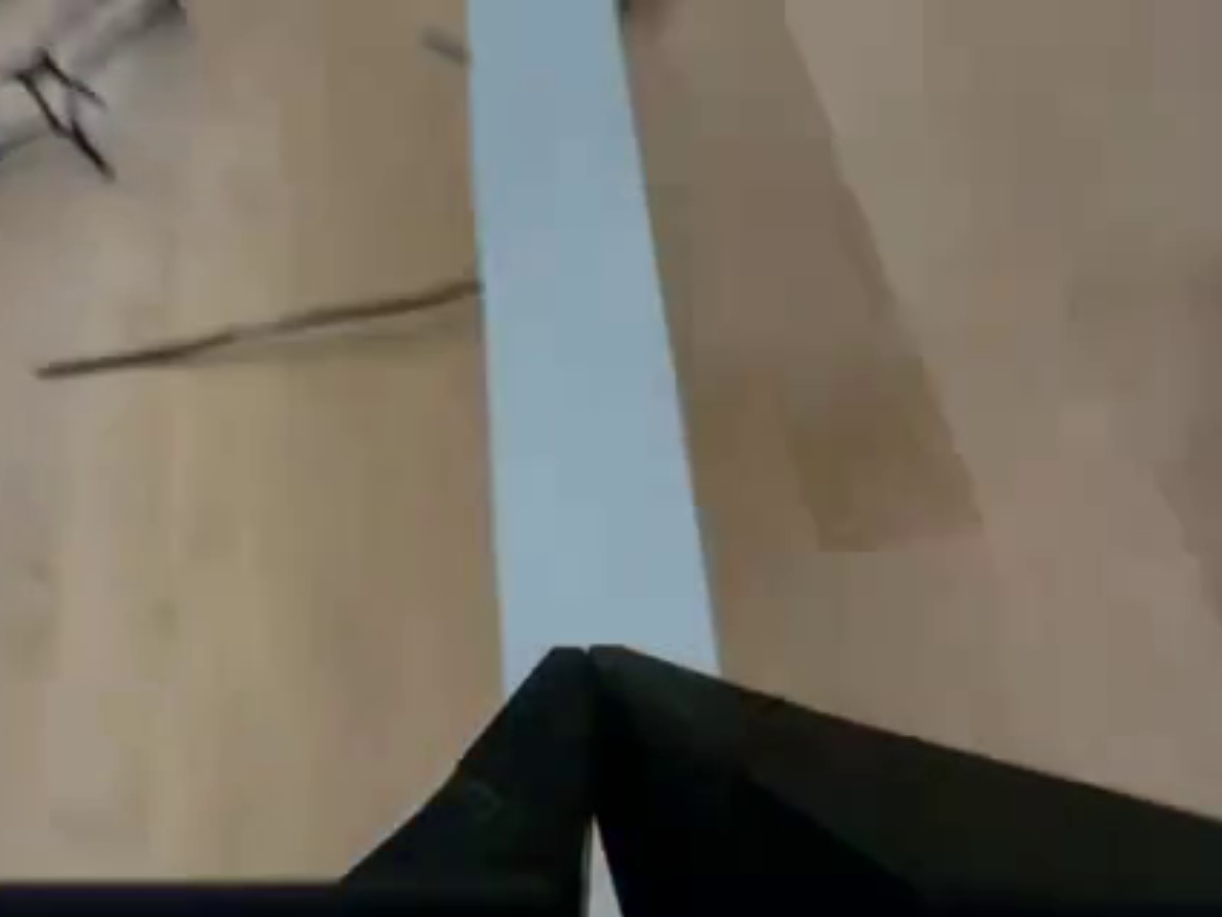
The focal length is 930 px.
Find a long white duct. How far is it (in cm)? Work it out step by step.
Location: (579, 375)
Edge pixels: (488, 343), (666, 330)
Size in pixels = √((666 − 488)² + (343 − 330)²) = 178 px
Physical size ≈ 4.8 cm
Depth = focal length × physical size ÷ size in pixels = 930 × 4.8 ÷ 178 = 25.1 cm
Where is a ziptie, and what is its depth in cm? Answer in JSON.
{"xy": [257, 329], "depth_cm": 36.0}
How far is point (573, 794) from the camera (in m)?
0.065
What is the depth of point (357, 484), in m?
0.317
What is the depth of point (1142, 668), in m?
0.226
